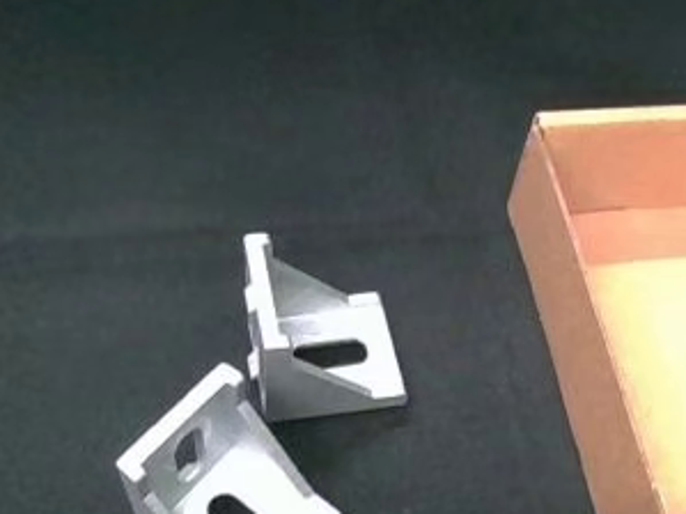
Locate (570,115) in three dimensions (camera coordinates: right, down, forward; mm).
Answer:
(66, -41, 270)

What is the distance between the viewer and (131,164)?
0.300 m

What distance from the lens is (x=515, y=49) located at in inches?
13.69

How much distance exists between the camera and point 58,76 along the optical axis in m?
0.321

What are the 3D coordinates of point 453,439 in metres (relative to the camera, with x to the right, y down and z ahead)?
(0.031, 0.051, 0.248)

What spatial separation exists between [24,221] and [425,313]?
0.128 metres

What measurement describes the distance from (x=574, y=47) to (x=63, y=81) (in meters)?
0.188

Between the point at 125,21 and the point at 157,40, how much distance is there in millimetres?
15

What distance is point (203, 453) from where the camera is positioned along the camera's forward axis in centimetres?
21.7

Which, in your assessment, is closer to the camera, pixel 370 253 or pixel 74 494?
pixel 74 494

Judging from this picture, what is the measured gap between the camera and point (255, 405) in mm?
248

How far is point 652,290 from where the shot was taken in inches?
11.14

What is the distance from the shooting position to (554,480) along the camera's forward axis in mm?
242

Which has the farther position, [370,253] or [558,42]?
[558,42]

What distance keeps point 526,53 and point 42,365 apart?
20.9 cm

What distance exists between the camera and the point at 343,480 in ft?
0.780

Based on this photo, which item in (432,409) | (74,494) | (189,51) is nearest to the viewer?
(74,494)

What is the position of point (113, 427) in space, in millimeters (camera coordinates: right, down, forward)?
(-63, 47, 243)

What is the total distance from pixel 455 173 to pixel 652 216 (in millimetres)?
66

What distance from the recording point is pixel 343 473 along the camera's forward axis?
0.239m

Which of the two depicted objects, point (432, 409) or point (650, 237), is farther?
point (650, 237)

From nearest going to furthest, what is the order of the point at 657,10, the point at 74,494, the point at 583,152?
1. the point at 74,494
2. the point at 583,152
3. the point at 657,10

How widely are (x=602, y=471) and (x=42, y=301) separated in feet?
0.543
